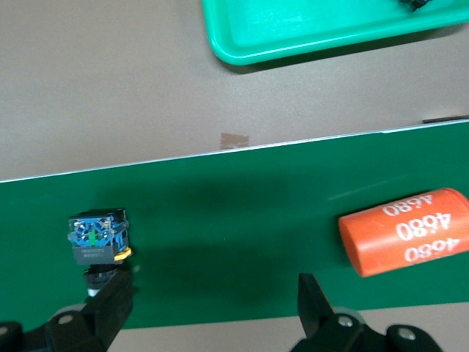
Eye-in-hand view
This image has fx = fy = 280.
<question>Suppose the orange numbered cylinder at pixel (422, 227) gets nudged to the left in the picture; would it end up more centred?</question>
<answer>yes</answer>
<question>Hit the orange numbered cylinder at pixel (422, 227) from its left side, as seen in the image: would it move toward the picture's middle?</question>
<answer>no</answer>
